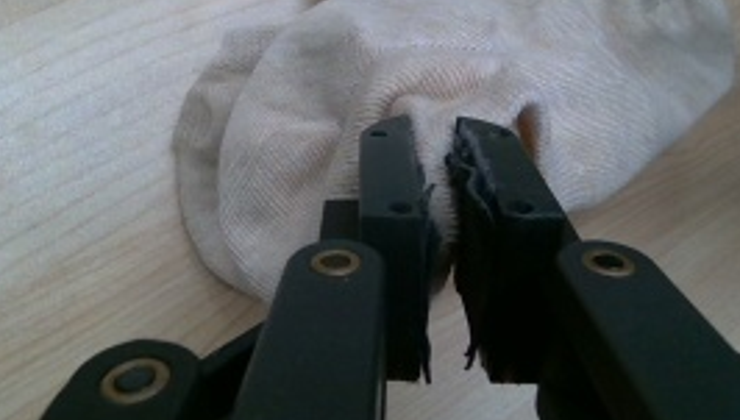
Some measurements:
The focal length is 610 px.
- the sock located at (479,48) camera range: 110 mm
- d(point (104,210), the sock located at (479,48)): 95 mm
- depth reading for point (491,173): 87 mm
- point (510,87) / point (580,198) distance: 28 mm
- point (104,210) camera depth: 144 mm
